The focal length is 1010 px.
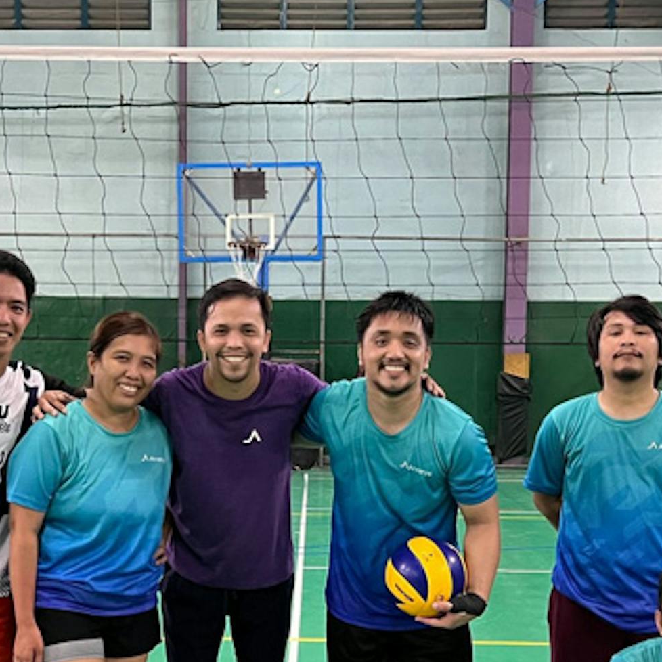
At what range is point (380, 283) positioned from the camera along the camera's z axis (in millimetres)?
15706

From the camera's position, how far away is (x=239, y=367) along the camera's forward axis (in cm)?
296

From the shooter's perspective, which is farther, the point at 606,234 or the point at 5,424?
the point at 606,234

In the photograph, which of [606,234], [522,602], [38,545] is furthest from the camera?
[606,234]

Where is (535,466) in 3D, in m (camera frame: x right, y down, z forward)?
(0.67, 0.44, 3.29)

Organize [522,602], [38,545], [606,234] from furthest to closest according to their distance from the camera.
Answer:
[606,234]
[522,602]
[38,545]

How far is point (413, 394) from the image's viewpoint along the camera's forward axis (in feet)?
9.98

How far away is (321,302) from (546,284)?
3.47 m

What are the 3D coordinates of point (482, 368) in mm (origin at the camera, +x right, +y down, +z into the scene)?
(2375, 609, 15993)

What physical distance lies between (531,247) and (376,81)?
348cm

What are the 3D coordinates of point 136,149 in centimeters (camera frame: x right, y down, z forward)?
(-296, -272, 1576)

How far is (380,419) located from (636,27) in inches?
572

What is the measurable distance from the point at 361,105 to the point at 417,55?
948 centimetres

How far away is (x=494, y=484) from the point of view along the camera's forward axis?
120 inches

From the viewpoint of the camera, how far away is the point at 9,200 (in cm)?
1563

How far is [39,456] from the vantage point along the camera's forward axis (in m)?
2.75

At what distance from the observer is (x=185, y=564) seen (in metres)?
3.06

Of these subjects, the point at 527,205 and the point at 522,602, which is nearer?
the point at 522,602

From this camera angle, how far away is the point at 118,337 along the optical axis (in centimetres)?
283

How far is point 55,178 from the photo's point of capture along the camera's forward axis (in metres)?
15.7

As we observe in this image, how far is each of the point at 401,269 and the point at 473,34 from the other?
148 inches

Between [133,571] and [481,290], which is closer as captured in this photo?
[133,571]

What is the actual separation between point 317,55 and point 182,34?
1039 cm
